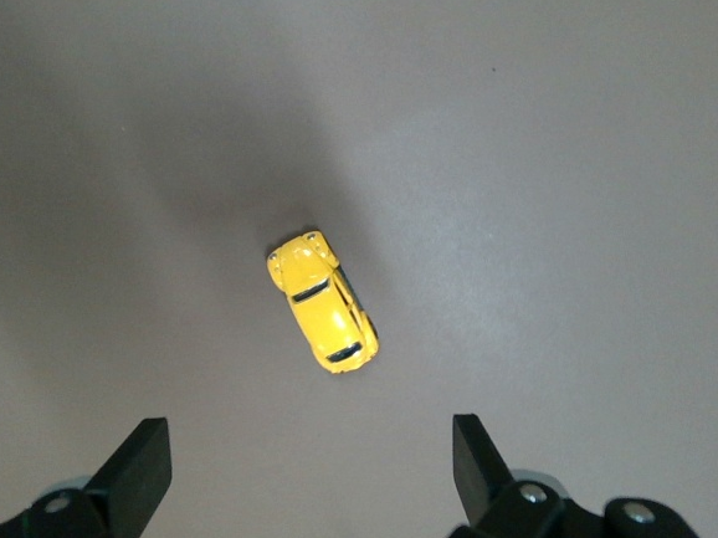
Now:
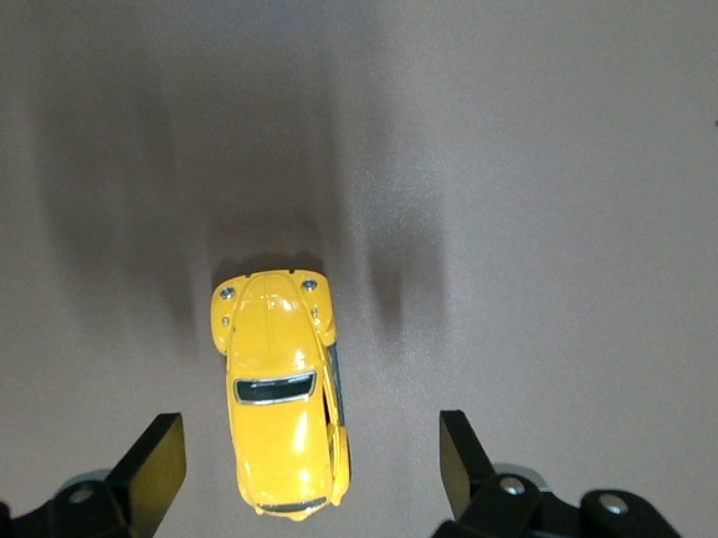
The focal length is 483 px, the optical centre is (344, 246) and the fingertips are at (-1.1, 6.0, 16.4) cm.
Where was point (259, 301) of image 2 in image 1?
[290, 254]
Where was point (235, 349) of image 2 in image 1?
[286, 280]
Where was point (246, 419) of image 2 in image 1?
[302, 310]
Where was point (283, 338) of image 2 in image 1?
[308, 267]
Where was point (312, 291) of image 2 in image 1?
[313, 239]
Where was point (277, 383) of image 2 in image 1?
[311, 289]
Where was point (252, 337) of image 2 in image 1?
[292, 272]
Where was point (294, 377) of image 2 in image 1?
[319, 283]
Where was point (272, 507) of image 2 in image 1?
[333, 357]
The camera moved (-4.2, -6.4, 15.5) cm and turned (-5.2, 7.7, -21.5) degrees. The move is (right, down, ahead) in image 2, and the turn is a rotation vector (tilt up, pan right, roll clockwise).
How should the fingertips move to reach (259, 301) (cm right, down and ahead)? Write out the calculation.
In image 1: (290, 254)
Lens distortion: small
Without the rotation = (290, 254) rotated by (5.2, -7.7, 21.5) degrees = (233, 177)
Parallax in y = 177 - 301 = -124 px
Pixels from centre = 177 - 246 = -69 px
Depth = (focal length * move down - pixels from centre * move ahead) / parallax = (483 * (-6.4) - (-69) * 15.5) / (-124) = (-3091.2 - (-1069.5)) / (-124) = -2021.7 / (-124) = 16.3 cm
Right of the camera = (x - centre x) * depth / focal length = (259 - 344) * 16.3 / 483 = -2.9 cm
Down from the camera = (y - centre y) * depth / focal length = (301 - 246) * 16.3 / 483 = 1.9 cm
Offset = (right, down, depth) - fingertips = (-2.9, 1.9, 16.3) - (-1.1, 6.0, 16.4) = (-1.8, -4.1, -0.1) cm
Would closing now pinch that exact spot? no
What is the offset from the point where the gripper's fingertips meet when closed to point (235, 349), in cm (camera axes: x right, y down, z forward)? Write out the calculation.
In image 1: (286, 280)
Lens distortion: small
Without the rotation = (286, 280) rotated by (5.2, -7.7, 21.5) degrees = (220, 201)
Parallax in y = 201 - 349 = -148 px
Pixels from centre = 201 - 246 = -45 px
Depth = (focal length * move down - pixels from centre * move ahead) / parallax = (483 * (-6.4) - (-45) * 15.5) / (-148) = (-3091.2 - (-697.5)) / (-148) = -2393.7 / (-148) = 16.2 cm
Right of the camera = (x - centre x) * depth / focal length = (235 - 344) * 16.2 / 483 = -3.7 cm
Down from the camera = (y - centre y) * depth / focal length = (349 - 246) * 16.2 / 483 = 3.5 cm
Offset = (right, down, depth) - fingertips = (-3.7, 3.5, 16.2) - (-1.1, 6.0, 16.4) = (-2.6, -2.5, -0.2) cm
Would closing now pinch that exact spot? no
